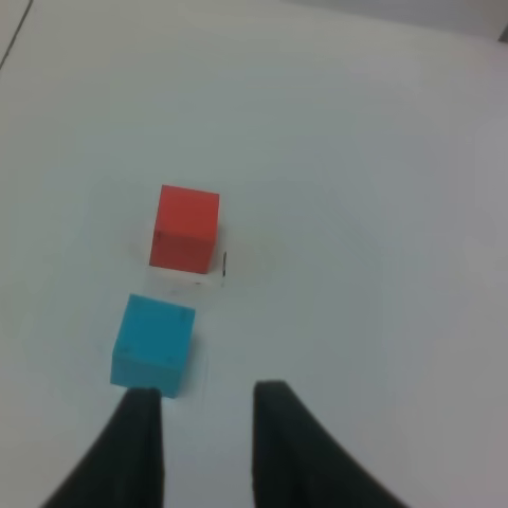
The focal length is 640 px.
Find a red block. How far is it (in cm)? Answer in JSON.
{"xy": [185, 227], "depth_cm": 40.7}
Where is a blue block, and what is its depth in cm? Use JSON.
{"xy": [155, 333], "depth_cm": 36.2}
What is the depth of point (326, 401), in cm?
38.7
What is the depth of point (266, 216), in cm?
47.5
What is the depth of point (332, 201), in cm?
49.5
